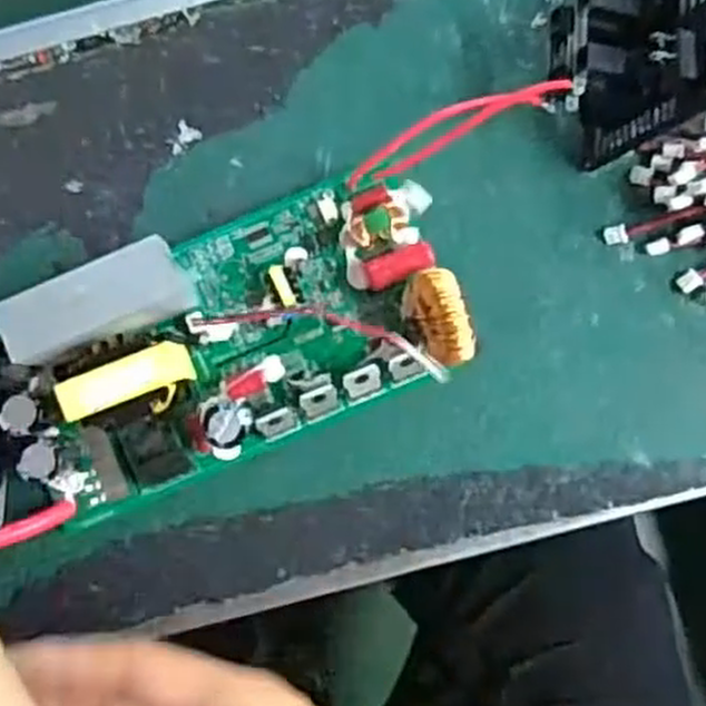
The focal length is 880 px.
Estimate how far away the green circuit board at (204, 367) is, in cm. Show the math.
Edges: (33, 434), (454, 273)
Physical size: about 18.2 cm
Size in pixels = sqrt((454 - 33)^2 + (434 - 273)^2) = 451 px
Distance from the camera = focal length * physical size / size in pixels = 880 * 18.2 / 451 = 35.5 cm
